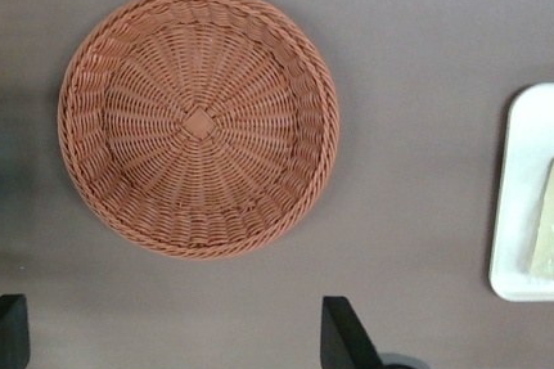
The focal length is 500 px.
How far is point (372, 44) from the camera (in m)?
0.54
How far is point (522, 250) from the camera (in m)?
0.59
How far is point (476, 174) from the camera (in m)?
0.57
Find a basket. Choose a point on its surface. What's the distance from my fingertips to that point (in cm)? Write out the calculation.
Where the fingertips would meet: pixel (178, 304), depth ≈ 16.3 cm
Basket: pixel (199, 102), depth ≈ 55.1 cm
Ahead = object depth - fingertip depth = 55.1 - 16.3 = 38.8 cm
Right of the fingertips ≈ -0.5 cm
Down from the fingertips ≈ -9.9 cm
Total distance = sqrt(ahead^2 + right^2 + down^2) = sqrt(38.8^2 + (-0.5)^2 + (-9.9)^2) = 40.0 cm
